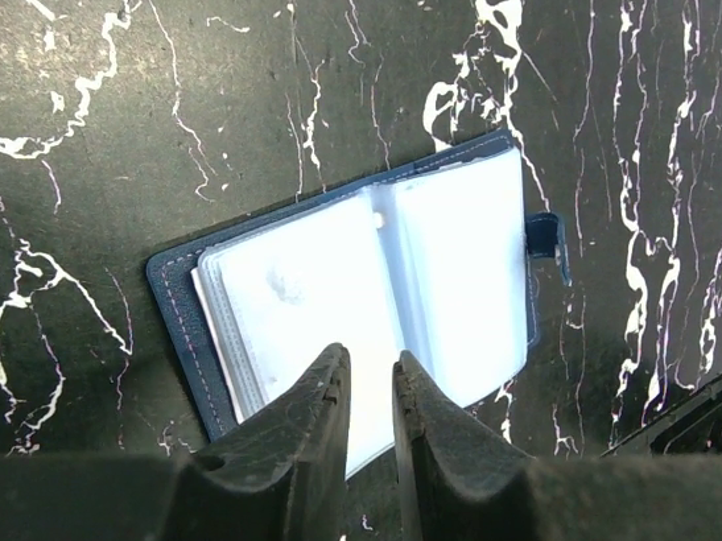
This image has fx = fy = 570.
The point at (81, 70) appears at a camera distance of 15 cm.
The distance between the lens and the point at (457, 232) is 21 cm.
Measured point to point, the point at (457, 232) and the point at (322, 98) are 7 cm apart.
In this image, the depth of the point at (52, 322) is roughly 15 cm.
